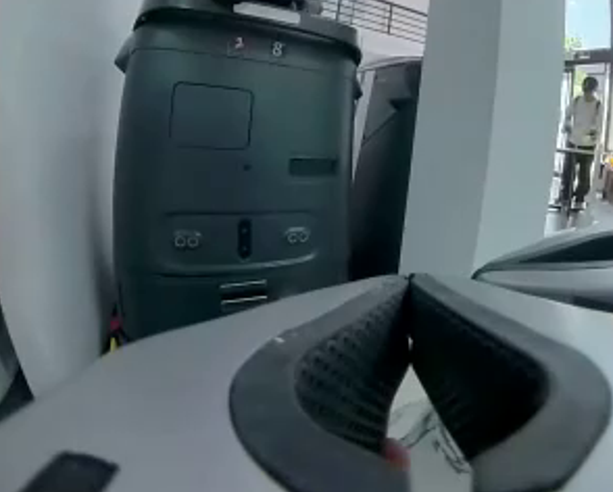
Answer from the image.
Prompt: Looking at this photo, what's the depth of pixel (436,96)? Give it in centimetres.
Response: 53.6 cm from the camera.

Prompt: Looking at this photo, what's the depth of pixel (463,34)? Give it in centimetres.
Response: 42.5 cm from the camera.

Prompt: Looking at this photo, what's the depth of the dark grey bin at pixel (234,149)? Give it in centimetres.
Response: 62.6 cm from the camera.

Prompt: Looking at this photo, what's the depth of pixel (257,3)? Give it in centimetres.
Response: 46.9 cm from the camera.

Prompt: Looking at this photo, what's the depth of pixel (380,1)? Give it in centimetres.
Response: 428.8 cm from the camera.

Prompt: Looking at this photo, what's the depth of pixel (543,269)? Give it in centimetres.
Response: 11.4 cm from the camera.

